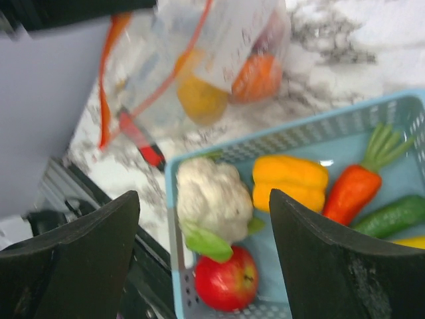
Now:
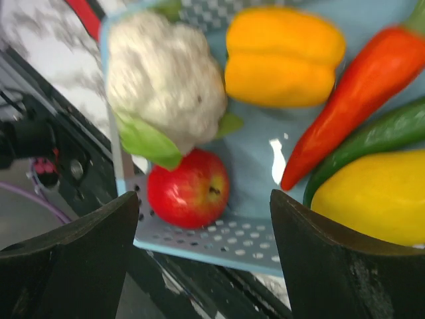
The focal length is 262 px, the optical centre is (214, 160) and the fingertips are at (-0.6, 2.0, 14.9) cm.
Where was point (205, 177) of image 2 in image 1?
[241, 267]
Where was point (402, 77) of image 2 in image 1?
[365, 195]
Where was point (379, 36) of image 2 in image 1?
[347, 171]
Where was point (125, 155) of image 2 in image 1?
[180, 252]
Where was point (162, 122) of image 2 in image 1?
[215, 229]
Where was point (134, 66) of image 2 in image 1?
[197, 194]
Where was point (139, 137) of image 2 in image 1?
[202, 240]
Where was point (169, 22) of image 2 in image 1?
[215, 163]
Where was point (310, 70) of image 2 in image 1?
[308, 193]
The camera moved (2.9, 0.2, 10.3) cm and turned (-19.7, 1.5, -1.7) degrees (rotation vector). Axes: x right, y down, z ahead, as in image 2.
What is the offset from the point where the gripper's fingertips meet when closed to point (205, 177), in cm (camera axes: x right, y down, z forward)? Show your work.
Same point in image 1: (241, 267)
Lens distortion: small
Corrected for the turn = (241, 267) rotated by (19.7, -1.5, 1.7) degrees = (231, 172)
Disparity in x = 231 - 205 = 26 px
Pixels from centre = 231 - 214 = 17 px
Depth = (focal length · move right - pixels from centre · move ahead) / disparity = (262 · 2.9 - 17 · 10.3) / 26 = (759.8 - 175.1) / 26 = 584.7 / 26 = 22.5 cm
Right of the camera = (x - centre x) · depth / focal length = (205 - 214) · 22.5 / 262 = -0.8 cm
Down from the camera = (y - centre y) · depth / focal length = (177 - 160) · 22.5 / 262 = 1.5 cm
From the fingertips = (right, down, depth) - fingertips = (-0.8, 1.5, 22.5) - (-0.6, 2.0, 14.9) = (-0.2, -0.5, 7.6) cm
Between the fingers? no
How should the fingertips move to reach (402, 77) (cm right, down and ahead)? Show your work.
Same point in image 1: (365, 195)
Lens distortion: small
Corrected for the turn = (365, 195) rotated by (19.7, -1.5, 1.7) degrees = (358, 108)
Disparity in x = 358 - 402 = -44 px
Pixels from centre = 358 - 214 = 144 px
Depth = (focal length · move right - pixels from centre · move ahead) / disparity = (262 · 2.9 - 144 · 10.3) / (-44) = (759.8 - 1483.2) / (-44) = -723.4 / (-44) = 16.4 cm
Right of the camera ≈ 12.0 cm
Down from the camera ≈ -5.3 cm
From the fingertips = (right, down, depth) - fingertips = (12.0, -5.3, 16.4) - (-0.6, 2.0, 14.9) = (12.6, -7.3, 1.5) cm
Between the fingers? no
